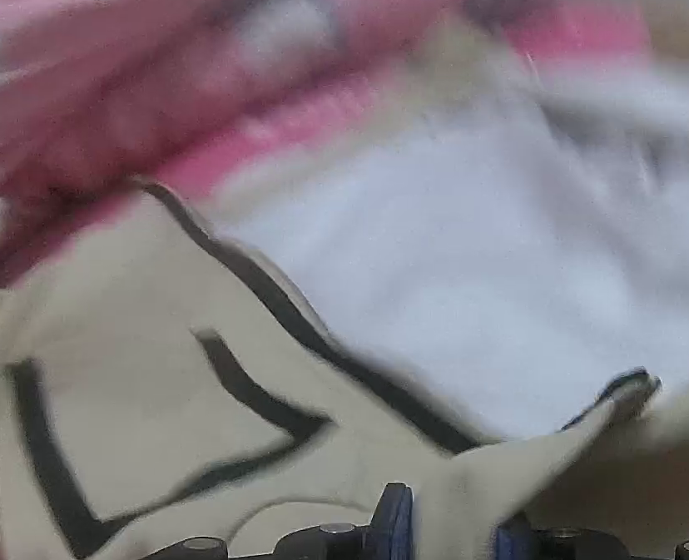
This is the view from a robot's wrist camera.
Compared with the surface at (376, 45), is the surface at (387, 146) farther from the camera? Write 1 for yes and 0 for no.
0
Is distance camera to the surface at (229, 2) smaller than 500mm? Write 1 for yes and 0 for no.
0
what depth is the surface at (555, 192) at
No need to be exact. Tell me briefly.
Around 373mm.
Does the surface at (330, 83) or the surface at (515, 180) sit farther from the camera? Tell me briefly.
The more distant is the surface at (330, 83).
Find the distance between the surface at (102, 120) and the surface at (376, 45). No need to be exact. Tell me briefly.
Best guess: 349mm.
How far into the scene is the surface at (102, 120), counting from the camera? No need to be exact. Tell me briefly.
607mm, roughly.
